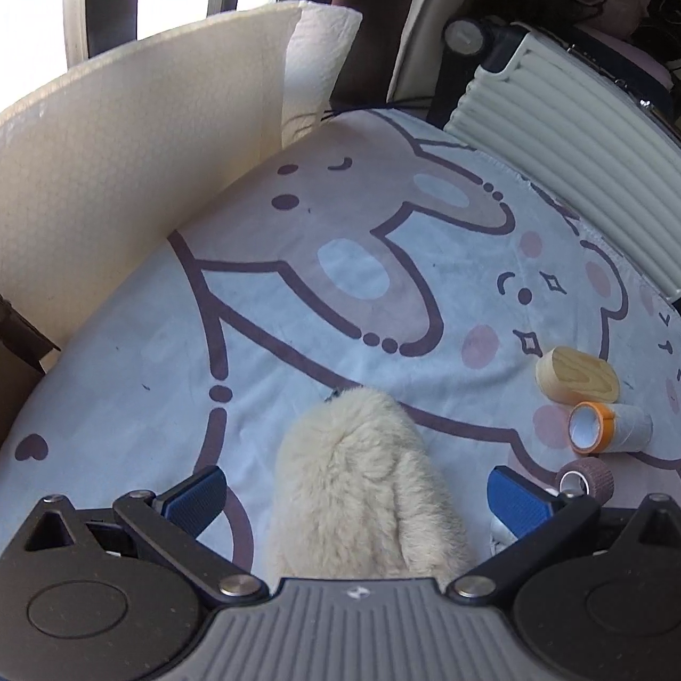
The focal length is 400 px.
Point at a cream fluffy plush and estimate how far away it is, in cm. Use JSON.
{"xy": [362, 506], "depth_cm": 17.6}
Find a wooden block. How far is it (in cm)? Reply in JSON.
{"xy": [569, 376], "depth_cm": 30.6}
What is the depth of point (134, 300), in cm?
26.5
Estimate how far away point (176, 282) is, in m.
0.278
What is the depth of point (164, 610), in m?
0.051
